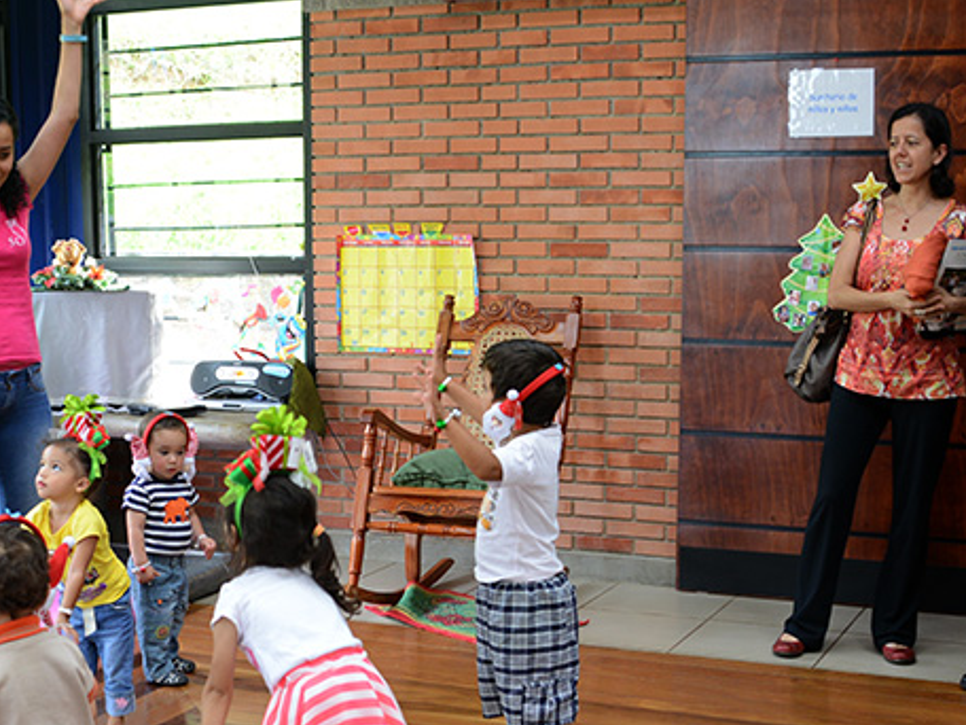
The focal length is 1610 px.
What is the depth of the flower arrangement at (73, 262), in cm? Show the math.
Endpoints: (31, 284), (128, 285)
Actual size ≈ 41.4 cm
Size in the image = √((128 - 31)² + (285 - 284)²) = 97 px
Distance = focal length · actual size / size in the image = 1610 · 41.4 / 97 = 687.2 cm
